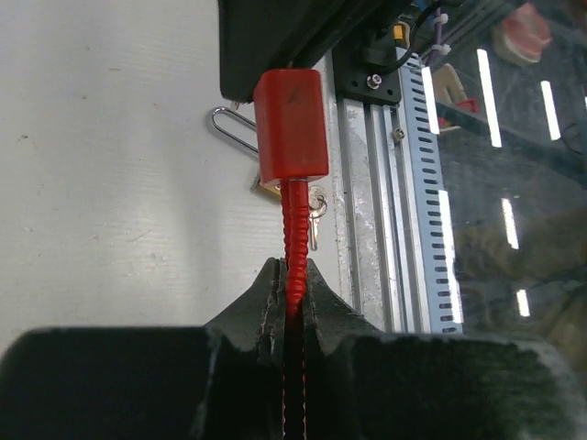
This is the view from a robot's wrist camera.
**Is the distance from the camera to point <527, 292> smaller than the distance from the camera to point <64, 261>? Yes or no?**
no

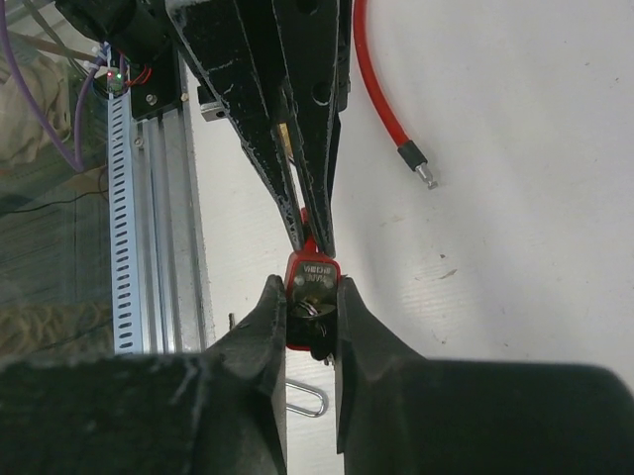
**Is the distance from the camera to point <204, 206> smaller than the distance from the camera to point <615, 178>? Yes or no?**
no

